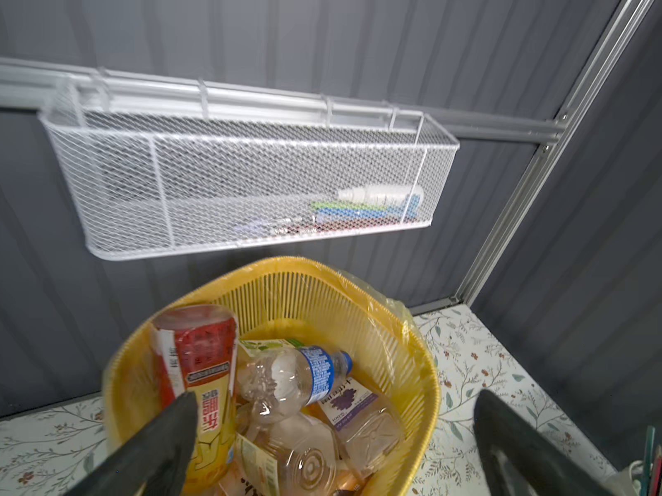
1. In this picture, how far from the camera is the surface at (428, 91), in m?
Approximately 0.416 m.
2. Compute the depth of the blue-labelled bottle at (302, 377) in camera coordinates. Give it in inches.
Approximately 11.3 in.
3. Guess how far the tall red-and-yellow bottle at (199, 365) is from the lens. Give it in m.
Approximately 0.234 m.
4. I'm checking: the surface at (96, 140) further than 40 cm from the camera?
No.
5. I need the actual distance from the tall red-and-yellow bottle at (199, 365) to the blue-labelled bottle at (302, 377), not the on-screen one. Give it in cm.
Approximately 10.3 cm.
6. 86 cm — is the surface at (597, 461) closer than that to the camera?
Yes.
